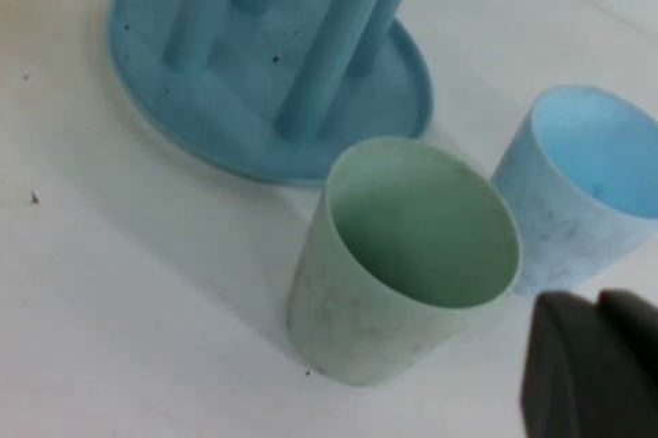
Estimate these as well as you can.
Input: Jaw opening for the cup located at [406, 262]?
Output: 2.8in.
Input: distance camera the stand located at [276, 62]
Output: 18.7in.
